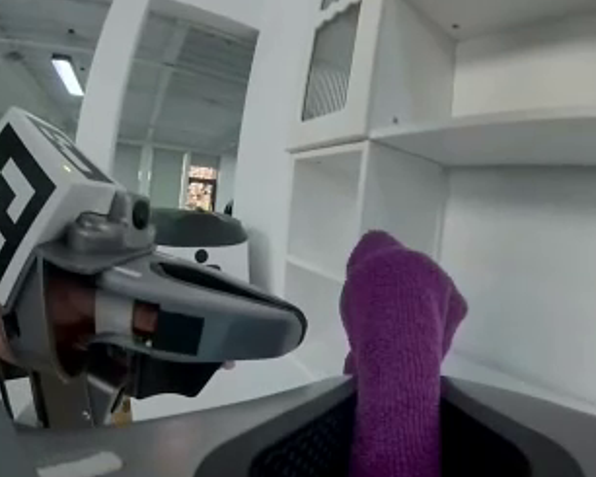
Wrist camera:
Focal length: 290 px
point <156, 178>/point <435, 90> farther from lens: Point <156, 178>.
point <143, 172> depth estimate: 618.0 centimetres.
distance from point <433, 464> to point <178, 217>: 123.8 centimetres.
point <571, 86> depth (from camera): 33.4 centimetres.
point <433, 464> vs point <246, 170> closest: Point <433, 464>.
